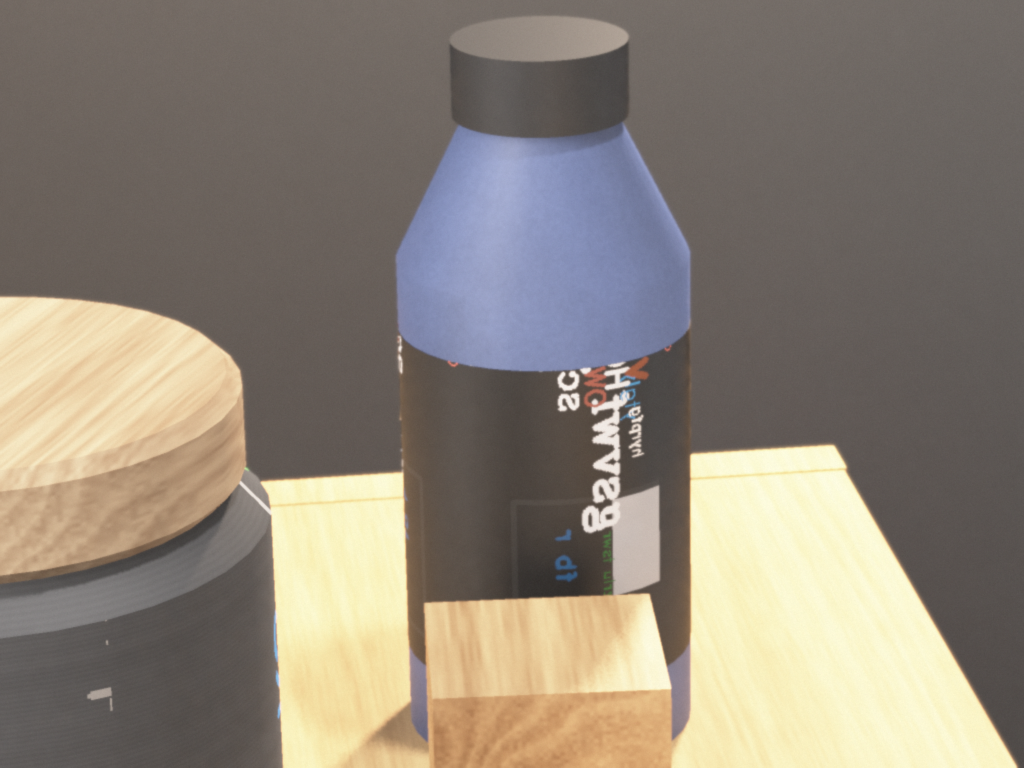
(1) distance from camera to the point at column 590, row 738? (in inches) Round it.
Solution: 22
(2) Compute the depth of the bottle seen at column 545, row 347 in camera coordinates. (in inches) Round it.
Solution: 23
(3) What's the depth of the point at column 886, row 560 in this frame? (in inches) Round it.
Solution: 28
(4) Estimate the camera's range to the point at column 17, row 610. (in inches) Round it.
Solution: 17
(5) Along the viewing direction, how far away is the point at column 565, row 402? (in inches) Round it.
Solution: 23
